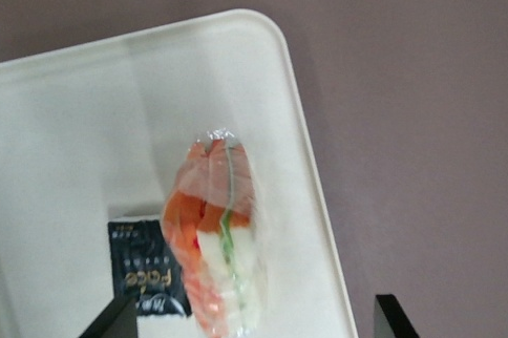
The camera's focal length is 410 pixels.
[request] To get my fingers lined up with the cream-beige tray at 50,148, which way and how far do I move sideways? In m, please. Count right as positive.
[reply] -0.165
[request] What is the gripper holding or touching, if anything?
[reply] The gripper doesn't appear to be holding anything.
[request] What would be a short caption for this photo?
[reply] Plastic-wrapped item and black sachet on a tray
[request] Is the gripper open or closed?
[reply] It is open.
